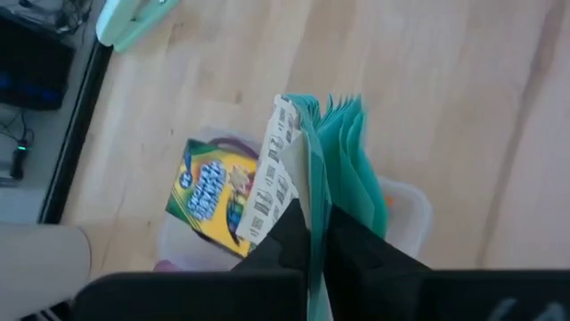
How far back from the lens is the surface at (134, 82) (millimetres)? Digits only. 385
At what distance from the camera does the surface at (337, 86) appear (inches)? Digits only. 10.4
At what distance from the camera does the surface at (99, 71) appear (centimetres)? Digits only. 41.1
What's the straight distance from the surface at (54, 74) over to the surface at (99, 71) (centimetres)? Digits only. 221.4
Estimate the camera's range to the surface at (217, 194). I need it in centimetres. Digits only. 24.2
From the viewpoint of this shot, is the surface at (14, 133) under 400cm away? Yes.
